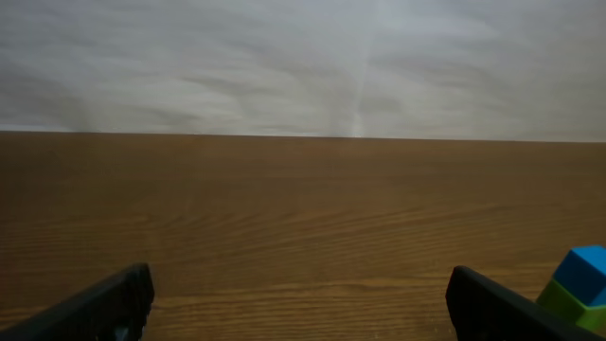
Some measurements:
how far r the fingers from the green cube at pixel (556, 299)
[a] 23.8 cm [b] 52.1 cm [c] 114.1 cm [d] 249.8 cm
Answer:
[a] 23.8 cm
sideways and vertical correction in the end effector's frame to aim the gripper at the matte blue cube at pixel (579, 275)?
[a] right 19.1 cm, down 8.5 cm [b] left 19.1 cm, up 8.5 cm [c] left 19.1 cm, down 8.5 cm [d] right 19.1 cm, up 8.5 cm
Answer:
[a] right 19.1 cm, down 8.5 cm
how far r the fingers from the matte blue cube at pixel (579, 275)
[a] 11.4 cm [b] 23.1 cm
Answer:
[b] 23.1 cm
